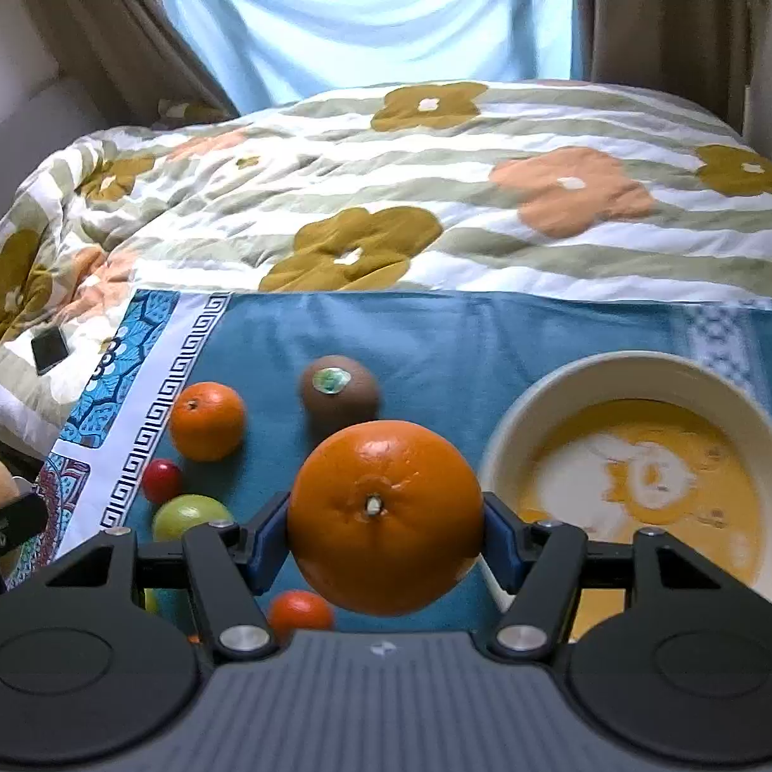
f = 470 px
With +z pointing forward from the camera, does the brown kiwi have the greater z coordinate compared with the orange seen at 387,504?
yes

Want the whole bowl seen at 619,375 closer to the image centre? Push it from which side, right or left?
right

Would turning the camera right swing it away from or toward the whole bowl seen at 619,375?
toward

